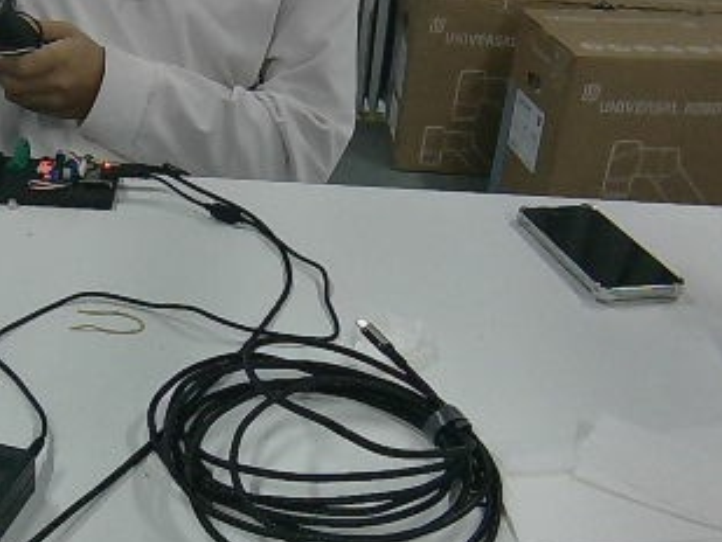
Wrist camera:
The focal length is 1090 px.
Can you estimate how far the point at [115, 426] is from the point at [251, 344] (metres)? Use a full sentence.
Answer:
Going straight from the point at [251, 344] to the point at [115, 426] covers 0.136 metres.
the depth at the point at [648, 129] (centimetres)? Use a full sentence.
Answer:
The distance from the camera to the point at [648, 129] is 252.9 centimetres.
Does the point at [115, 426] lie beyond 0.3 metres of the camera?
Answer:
yep
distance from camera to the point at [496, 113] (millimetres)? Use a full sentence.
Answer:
The range from the camera to the point at [496, 113] is 2922 millimetres.
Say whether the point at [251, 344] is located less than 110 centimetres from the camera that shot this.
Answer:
yep
